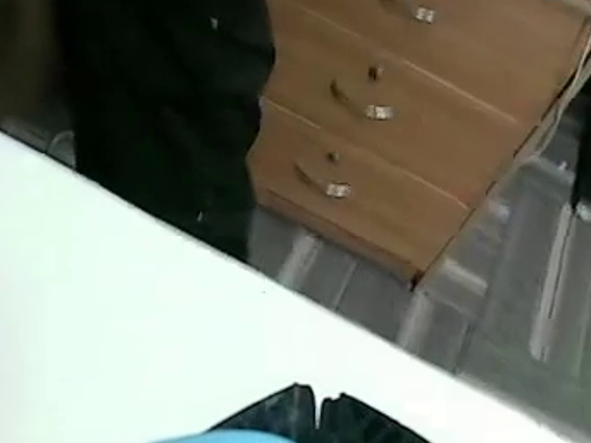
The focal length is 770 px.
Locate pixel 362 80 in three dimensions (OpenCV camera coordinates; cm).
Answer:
(9.0, -18.6, 104.6)

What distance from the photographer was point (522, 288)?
1.448 metres

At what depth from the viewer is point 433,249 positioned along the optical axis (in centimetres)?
123.9

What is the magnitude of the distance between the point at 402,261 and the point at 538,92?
424 millimetres

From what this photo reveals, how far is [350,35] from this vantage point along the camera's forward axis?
3.268 feet

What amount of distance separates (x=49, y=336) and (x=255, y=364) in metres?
0.095

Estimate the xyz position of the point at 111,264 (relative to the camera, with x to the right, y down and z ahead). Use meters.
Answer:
(-0.090, 0.022, 0.392)

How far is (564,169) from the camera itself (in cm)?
171.9

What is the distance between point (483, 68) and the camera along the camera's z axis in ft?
3.133

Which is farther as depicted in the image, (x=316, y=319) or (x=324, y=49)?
(x=324, y=49)

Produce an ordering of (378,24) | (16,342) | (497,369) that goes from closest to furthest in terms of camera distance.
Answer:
(16,342)
(378,24)
(497,369)

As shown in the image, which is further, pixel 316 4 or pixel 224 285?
pixel 316 4

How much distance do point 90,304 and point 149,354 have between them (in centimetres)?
3.7

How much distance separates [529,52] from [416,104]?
0.556ft

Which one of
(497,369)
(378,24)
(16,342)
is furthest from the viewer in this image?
(497,369)

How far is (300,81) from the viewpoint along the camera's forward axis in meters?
1.086

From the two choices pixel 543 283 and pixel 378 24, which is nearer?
pixel 378 24

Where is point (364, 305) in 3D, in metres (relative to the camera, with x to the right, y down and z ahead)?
(0.117, 0.144, 1.316)

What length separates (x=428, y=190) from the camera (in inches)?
45.13

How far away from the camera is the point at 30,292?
14.62 inches

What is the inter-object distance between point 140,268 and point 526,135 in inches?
28.98

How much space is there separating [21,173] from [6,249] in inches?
1.84

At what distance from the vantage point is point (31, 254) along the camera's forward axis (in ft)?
1.259
